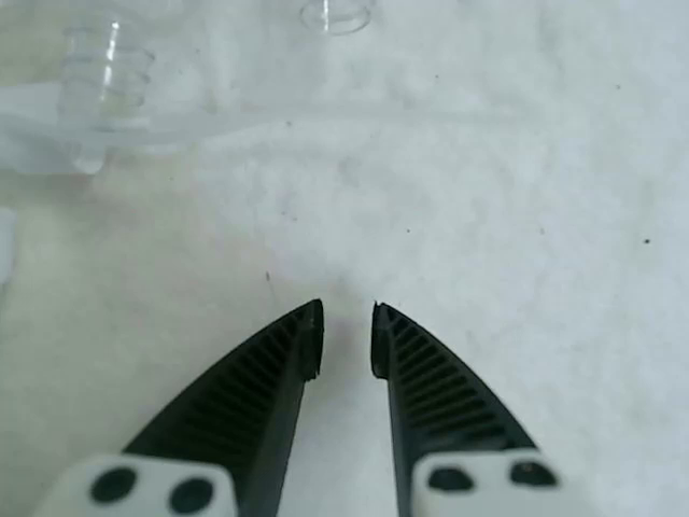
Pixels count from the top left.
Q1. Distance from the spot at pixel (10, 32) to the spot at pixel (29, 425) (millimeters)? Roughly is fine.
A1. 125mm

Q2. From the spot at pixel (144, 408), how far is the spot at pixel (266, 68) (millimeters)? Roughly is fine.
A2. 118mm

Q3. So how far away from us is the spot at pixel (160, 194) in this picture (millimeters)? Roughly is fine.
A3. 162mm

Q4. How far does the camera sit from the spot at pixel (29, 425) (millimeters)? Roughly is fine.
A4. 151mm

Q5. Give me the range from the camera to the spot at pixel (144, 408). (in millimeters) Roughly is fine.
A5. 154mm

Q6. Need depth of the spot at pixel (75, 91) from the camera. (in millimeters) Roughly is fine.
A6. 147mm

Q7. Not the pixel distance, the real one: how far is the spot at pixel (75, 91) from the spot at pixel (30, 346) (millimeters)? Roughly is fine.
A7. 80mm

